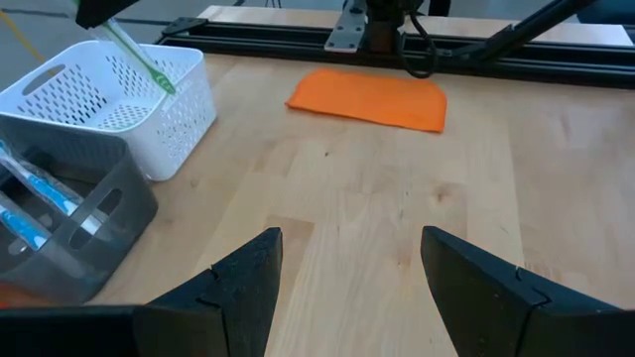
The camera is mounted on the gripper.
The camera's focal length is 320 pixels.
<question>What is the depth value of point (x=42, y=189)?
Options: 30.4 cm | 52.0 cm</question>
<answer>30.4 cm</answer>
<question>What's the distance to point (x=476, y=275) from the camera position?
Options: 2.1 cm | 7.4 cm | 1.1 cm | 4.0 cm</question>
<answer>7.4 cm</answer>
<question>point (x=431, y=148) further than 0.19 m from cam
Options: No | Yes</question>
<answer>Yes</answer>
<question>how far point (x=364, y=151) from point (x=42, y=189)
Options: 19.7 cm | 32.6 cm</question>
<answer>32.6 cm</answer>
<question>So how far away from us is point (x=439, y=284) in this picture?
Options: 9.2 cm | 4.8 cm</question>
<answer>9.2 cm</answer>
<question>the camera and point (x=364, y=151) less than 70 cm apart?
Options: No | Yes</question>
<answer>Yes</answer>
